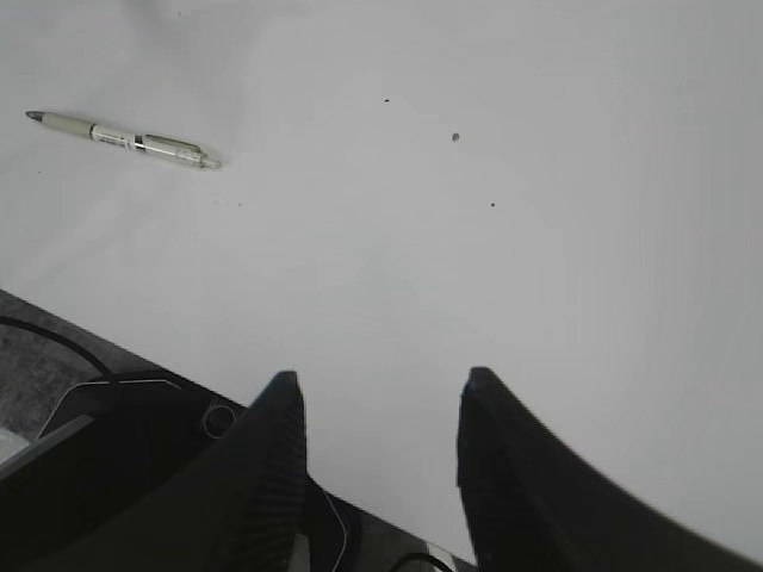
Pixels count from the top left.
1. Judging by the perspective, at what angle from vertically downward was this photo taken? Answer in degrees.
12 deg.
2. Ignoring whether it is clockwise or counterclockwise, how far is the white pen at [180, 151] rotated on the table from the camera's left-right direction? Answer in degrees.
16 deg.
